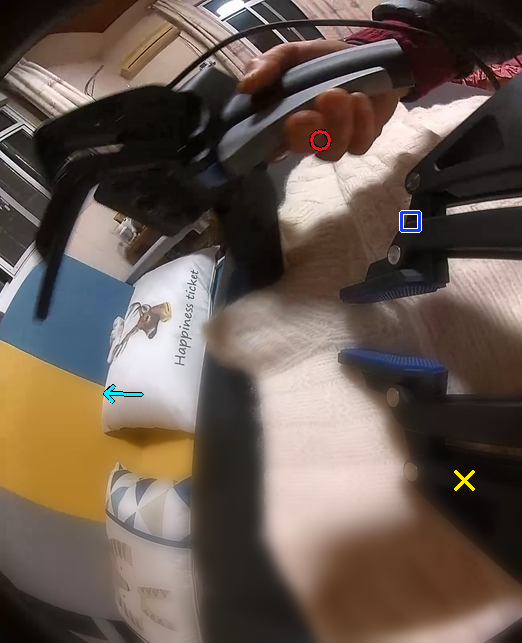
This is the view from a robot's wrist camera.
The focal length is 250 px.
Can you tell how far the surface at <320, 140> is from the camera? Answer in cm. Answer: 10cm
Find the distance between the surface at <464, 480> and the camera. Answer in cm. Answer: 4cm
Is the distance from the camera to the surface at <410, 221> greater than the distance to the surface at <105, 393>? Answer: nope
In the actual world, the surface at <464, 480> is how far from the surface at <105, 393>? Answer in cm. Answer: 65cm
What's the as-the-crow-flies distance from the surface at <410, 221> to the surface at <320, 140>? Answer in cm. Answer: 7cm
